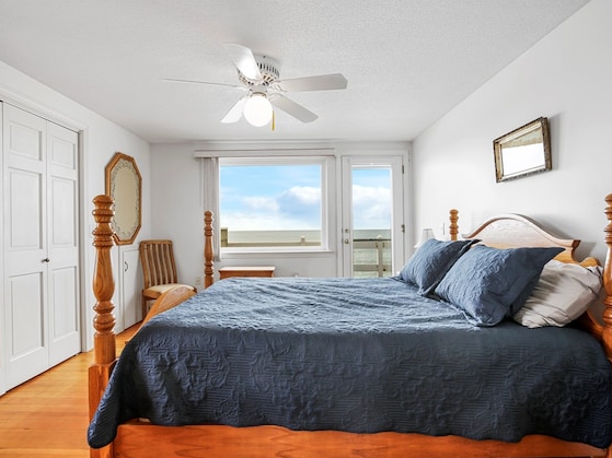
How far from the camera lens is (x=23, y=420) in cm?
219

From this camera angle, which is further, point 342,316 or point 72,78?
point 72,78

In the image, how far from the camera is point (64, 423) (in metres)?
2.15

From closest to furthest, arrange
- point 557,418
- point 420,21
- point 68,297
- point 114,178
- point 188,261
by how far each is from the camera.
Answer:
point 557,418 < point 420,21 < point 68,297 < point 114,178 < point 188,261

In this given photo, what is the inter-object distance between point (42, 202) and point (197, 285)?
2221 mm

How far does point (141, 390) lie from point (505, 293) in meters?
1.59

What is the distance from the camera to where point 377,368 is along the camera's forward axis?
1.41 metres

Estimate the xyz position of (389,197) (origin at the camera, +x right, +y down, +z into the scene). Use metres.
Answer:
(1.13, -0.43, 4.92)

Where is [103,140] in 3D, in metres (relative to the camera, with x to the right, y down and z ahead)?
(-2.09, -0.92, 3.76)

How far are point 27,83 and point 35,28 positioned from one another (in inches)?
32.9

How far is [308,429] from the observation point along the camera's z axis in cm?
143

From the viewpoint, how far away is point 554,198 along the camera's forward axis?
2.11 m

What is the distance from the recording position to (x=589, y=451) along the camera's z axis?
1.43 meters

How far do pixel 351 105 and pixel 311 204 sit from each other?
1.87 metres

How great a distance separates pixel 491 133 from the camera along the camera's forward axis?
281 centimetres

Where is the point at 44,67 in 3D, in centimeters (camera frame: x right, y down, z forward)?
(-184, -114, 255)

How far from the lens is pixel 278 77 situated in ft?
8.14

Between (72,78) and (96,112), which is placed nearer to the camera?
(72,78)

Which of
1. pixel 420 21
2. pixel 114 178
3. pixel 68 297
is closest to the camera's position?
pixel 420 21

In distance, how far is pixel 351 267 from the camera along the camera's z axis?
490cm

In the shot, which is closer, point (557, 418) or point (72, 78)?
point (557, 418)

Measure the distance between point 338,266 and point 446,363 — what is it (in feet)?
11.4

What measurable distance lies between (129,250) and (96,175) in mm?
1004
